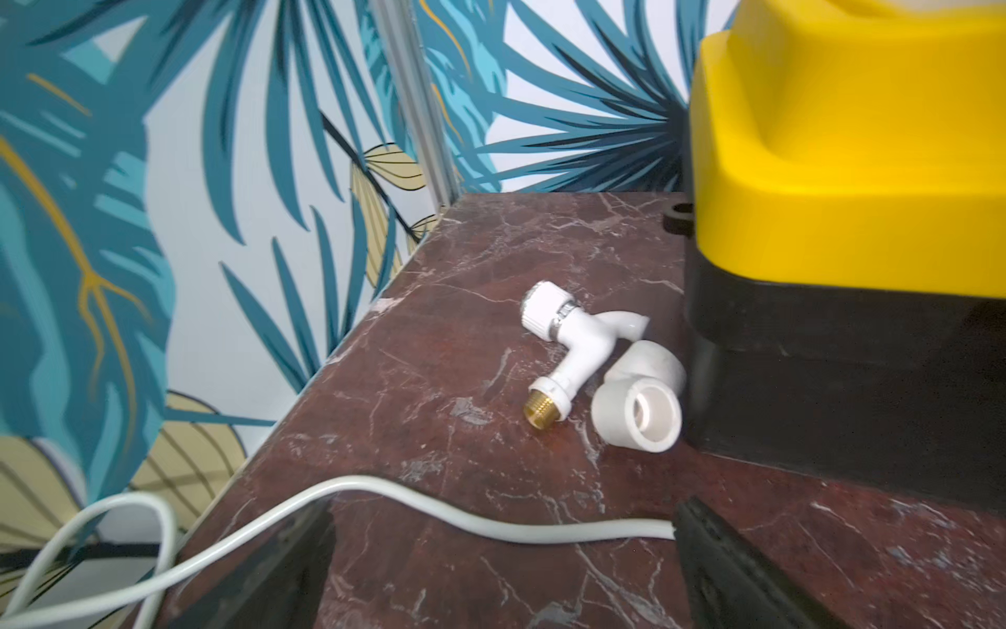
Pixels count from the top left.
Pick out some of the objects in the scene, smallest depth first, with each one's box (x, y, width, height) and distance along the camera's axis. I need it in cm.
- white pipe elbow fitting: [592, 341, 94, 111], 18.5 cm
- white plastic faucet: [521, 281, 128, 148], 24.7 cm

